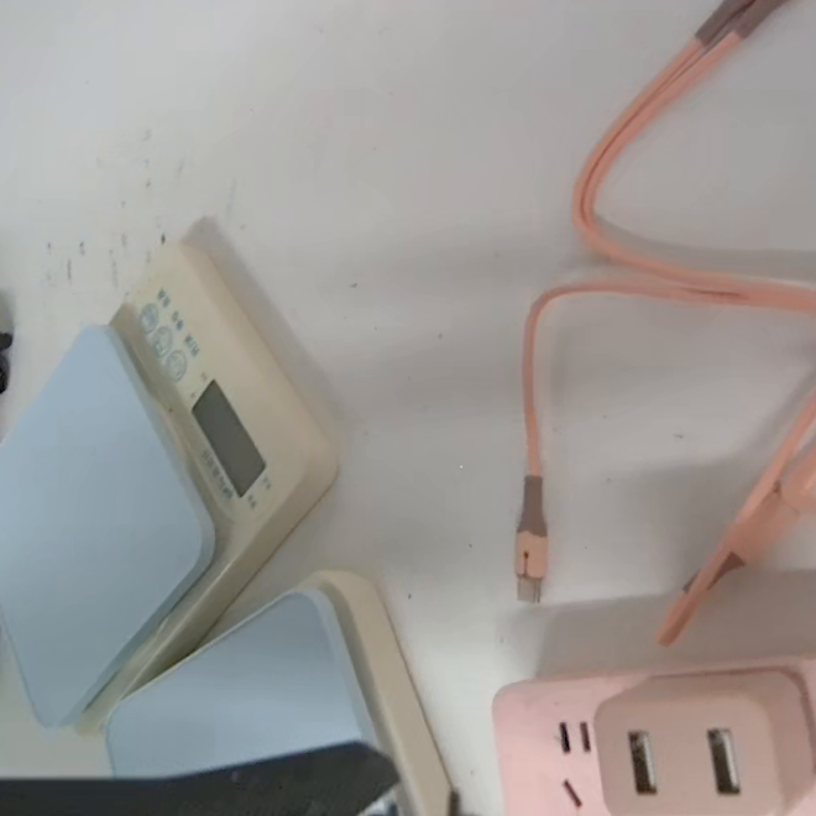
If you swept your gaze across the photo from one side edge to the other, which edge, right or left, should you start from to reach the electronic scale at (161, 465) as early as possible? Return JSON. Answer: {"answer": "left"}
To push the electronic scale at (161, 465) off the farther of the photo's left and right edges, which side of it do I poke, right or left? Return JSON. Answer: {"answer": "left"}
